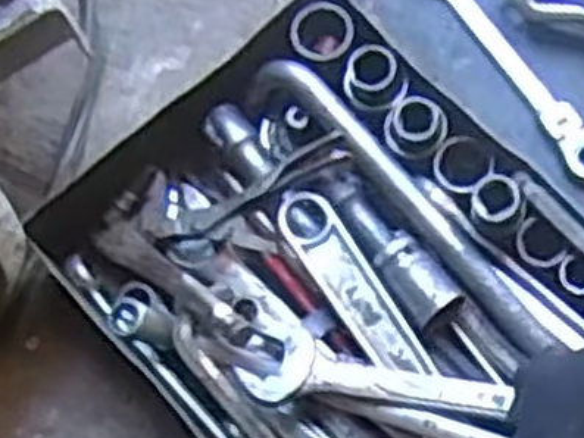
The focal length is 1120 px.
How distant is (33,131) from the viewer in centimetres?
62.3

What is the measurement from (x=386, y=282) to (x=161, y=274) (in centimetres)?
10.8

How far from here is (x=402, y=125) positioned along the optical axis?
54.4 centimetres

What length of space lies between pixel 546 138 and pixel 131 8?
245mm

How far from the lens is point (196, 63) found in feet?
2.050

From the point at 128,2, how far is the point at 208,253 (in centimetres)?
17.0

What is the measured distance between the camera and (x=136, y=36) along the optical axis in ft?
2.095

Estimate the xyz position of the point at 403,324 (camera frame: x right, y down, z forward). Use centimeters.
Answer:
(5.1, 4.8, 50.9)

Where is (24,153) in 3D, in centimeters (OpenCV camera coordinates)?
(-14.0, -3.4, 61.9)

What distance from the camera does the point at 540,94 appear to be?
57.3 centimetres

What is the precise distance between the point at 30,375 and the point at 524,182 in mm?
263

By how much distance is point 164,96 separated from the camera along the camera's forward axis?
62.1 cm

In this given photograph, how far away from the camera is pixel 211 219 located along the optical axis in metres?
0.550

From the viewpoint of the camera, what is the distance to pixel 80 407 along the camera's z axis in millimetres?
568

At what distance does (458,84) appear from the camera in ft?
1.890

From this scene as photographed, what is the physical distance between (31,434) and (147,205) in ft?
0.413

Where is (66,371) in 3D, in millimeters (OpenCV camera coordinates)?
(-111, 76, 574)
